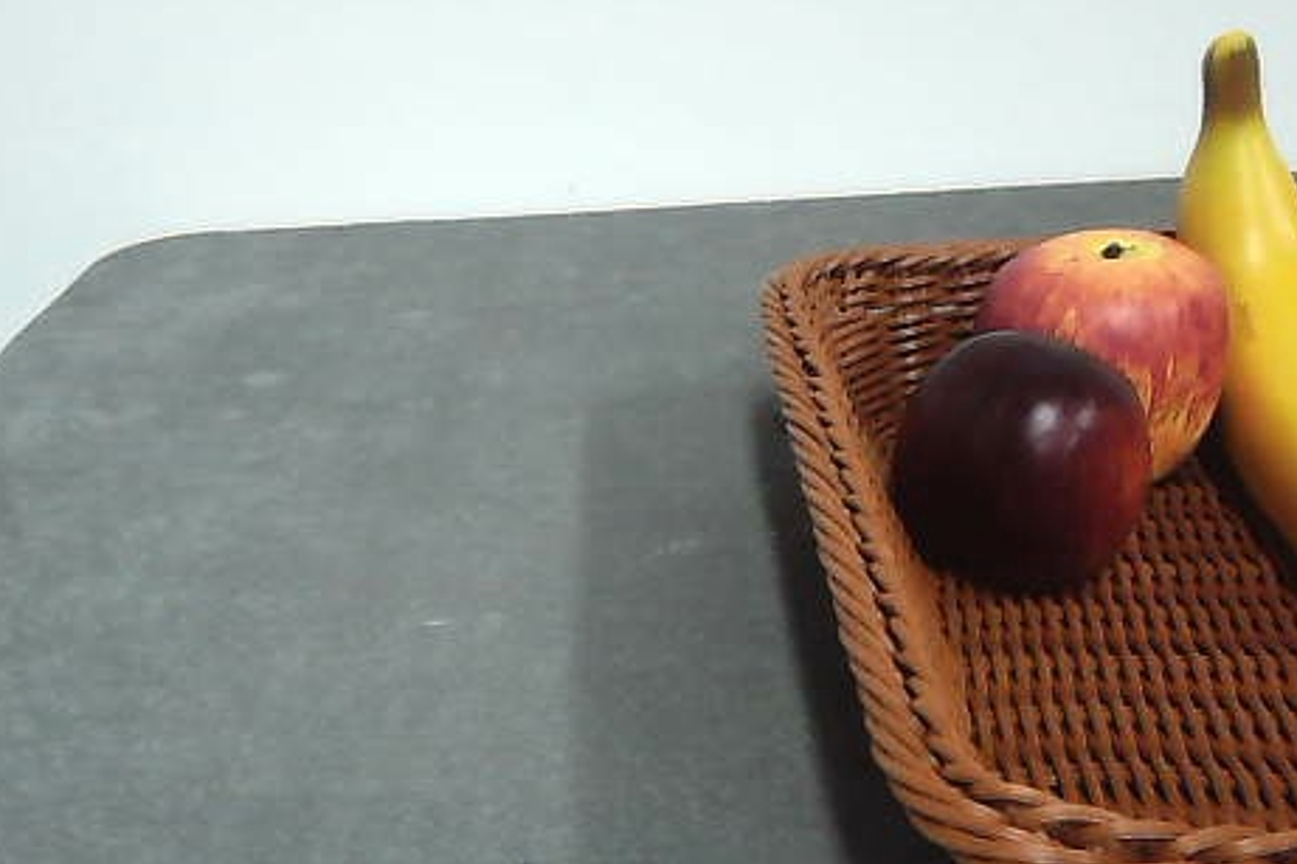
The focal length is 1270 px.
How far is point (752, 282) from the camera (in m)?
0.596
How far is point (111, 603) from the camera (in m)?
0.395
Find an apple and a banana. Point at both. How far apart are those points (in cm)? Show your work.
Apple: pixel (1112, 319), depth ≈ 35.0 cm
Banana: pixel (1281, 347), depth ≈ 35.9 cm
Gap across the image ≈ 5.2 cm
Depth gap = 35.9 − 35.0 = 0.9 cm
Straight-line distance = √(gap across the image² + depth gap²) = √(5.2² + 0.9²) = 5.3 cm
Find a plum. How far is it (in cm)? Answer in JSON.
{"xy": [1019, 462], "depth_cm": 31.7}
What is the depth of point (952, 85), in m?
0.660
